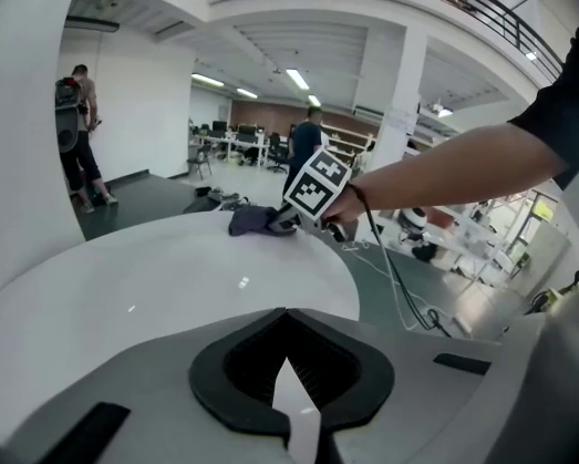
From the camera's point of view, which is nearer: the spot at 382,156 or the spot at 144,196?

The spot at 382,156

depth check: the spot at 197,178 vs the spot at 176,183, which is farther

The spot at 197,178

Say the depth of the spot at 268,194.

10.3ft

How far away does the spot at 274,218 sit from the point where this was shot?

1.2ft

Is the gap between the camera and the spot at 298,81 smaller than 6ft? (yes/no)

No

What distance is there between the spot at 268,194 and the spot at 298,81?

10.2ft

